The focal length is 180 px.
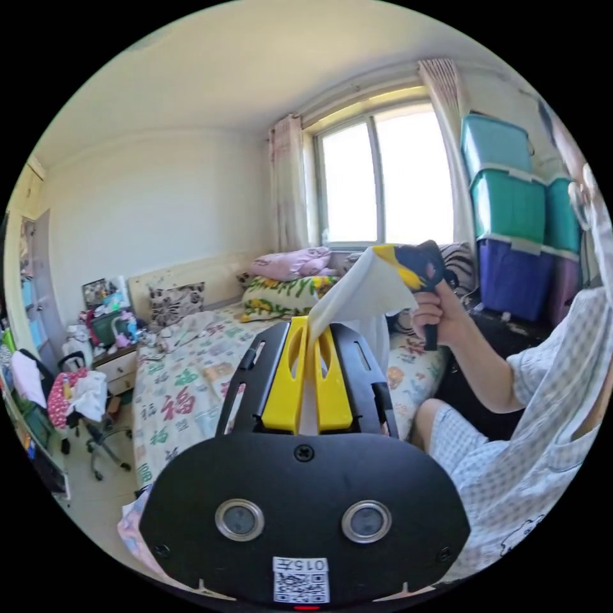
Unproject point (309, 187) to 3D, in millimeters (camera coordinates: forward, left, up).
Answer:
(1883, 8, 1547)

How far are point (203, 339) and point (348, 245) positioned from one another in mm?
1826

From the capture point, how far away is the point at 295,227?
6.784 ft

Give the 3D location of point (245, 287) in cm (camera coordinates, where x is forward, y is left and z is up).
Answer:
(221.6, 83.3, 33.6)

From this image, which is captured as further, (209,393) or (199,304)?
(199,304)

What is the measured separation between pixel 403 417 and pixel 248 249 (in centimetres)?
257.8

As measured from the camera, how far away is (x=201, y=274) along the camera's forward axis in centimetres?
197.6

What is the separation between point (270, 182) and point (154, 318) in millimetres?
2270

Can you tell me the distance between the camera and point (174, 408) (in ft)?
2.284

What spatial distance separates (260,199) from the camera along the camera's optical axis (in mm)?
2315

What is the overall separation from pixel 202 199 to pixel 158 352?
6.327ft

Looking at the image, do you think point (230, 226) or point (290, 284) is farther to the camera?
point (230, 226)

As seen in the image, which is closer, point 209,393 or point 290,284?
point 209,393

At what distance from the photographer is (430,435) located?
48.9 cm

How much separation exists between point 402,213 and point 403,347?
134.9cm

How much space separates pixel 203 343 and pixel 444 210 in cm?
246.9

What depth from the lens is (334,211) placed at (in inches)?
78.82

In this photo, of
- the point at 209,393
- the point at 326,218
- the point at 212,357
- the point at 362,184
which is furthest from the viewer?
the point at 326,218

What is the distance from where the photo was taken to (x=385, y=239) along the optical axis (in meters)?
1.737

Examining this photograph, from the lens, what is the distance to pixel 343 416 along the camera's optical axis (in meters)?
0.062

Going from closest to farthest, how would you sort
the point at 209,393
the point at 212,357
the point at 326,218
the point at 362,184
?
1. the point at 209,393
2. the point at 212,357
3. the point at 362,184
4. the point at 326,218

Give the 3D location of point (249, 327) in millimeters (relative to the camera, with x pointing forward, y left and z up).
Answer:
(1565, 548, -122)

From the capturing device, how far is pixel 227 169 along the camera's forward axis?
1.875 metres
